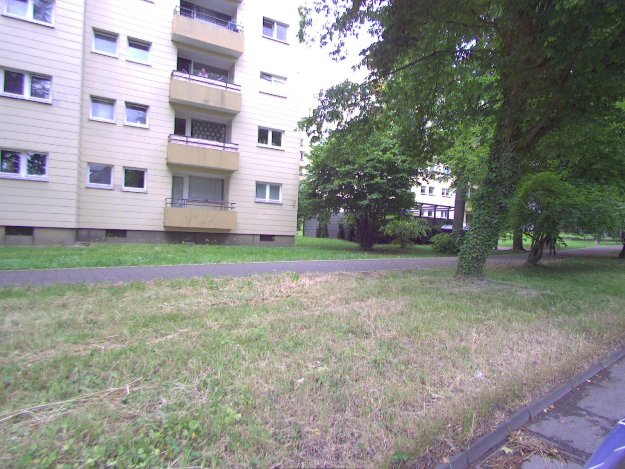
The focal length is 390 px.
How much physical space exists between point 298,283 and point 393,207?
36.0ft

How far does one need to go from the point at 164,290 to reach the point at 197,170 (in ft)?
40.3

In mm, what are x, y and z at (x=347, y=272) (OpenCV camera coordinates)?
(895, 919, 9837)

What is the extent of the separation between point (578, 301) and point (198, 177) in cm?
1626

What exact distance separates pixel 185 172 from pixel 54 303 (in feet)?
45.8

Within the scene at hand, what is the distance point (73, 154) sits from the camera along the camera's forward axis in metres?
14.2

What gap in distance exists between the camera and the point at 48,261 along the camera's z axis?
9.35 meters

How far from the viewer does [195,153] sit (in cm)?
1697

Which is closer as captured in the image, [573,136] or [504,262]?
[573,136]

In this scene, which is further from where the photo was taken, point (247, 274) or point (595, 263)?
point (595, 263)

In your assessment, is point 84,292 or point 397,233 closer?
point 84,292

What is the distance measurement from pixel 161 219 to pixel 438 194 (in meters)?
36.5

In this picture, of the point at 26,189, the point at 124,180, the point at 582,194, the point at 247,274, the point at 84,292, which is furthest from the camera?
the point at 124,180

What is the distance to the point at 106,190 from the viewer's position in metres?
16.1

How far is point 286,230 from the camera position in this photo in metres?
19.9

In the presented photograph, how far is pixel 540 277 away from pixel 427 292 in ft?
15.3

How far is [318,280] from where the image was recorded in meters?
8.40

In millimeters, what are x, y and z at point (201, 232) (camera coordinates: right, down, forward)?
(-5114, -94, 17953)

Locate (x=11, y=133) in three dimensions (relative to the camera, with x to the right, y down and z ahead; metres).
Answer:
(-10.26, -3.32, 13.38)

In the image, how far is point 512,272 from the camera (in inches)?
421

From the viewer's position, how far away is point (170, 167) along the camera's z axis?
17.2 metres

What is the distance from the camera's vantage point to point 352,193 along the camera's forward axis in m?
16.9

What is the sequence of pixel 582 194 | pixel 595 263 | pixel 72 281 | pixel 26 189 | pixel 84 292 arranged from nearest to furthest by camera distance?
pixel 84 292
pixel 72 281
pixel 582 194
pixel 26 189
pixel 595 263
